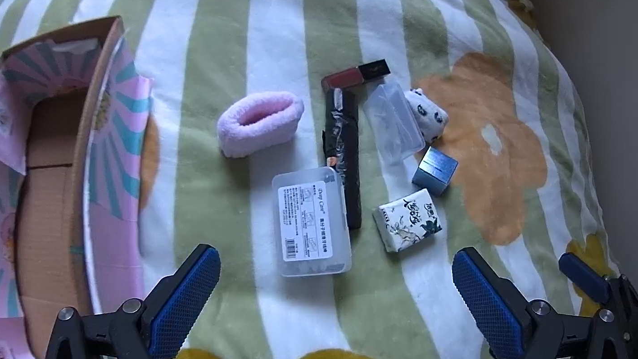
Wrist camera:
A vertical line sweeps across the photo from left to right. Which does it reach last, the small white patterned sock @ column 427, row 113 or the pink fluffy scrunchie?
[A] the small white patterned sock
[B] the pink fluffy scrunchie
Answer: [A]
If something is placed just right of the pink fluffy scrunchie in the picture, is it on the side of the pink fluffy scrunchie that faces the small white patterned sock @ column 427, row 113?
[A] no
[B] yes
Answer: [B]
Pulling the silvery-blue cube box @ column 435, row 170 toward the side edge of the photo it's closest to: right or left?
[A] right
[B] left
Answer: [A]
